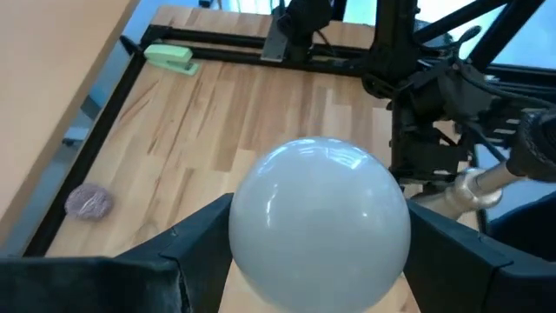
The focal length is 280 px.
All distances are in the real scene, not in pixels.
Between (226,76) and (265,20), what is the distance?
0.20 meters

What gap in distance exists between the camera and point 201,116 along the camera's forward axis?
0.60 metres

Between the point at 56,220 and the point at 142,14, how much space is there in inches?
22.11

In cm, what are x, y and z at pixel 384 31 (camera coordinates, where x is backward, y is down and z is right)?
(-35.8, -16.3, 13.3)

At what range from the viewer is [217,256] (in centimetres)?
8.2

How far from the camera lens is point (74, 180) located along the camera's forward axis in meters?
0.52

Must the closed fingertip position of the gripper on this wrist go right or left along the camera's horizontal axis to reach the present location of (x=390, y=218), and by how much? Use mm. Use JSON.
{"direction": "right", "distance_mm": 22}

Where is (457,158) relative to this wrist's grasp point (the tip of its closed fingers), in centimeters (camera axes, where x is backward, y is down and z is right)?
(-24.0, -1.9, 21.2)

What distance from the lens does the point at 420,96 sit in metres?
0.35

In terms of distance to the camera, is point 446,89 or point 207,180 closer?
point 446,89

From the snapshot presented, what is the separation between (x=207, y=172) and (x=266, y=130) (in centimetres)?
14.7

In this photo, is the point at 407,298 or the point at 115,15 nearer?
the point at 407,298

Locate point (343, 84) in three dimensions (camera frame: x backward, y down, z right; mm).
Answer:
(-647, -171, 146)

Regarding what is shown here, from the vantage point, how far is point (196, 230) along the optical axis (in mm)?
73

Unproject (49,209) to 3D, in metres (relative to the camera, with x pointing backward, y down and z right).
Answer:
(-0.484, 0.087, -0.402)

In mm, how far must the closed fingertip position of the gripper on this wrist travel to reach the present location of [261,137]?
476

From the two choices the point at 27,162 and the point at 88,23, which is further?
the point at 88,23

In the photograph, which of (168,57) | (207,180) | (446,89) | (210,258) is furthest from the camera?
(168,57)

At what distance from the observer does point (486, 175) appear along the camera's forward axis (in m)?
0.31

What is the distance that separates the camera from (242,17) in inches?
28.70

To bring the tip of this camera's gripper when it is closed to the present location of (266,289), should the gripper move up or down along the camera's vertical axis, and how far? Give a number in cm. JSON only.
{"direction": "down", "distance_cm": 2.0}

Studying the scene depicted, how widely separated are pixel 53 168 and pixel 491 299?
628mm

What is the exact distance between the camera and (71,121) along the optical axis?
1.742ft

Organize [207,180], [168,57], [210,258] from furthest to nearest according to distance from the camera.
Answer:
[168,57]
[207,180]
[210,258]

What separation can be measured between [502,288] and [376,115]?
593 millimetres

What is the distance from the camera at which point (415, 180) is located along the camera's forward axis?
14.16 inches

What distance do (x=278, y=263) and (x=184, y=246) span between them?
2.9cm
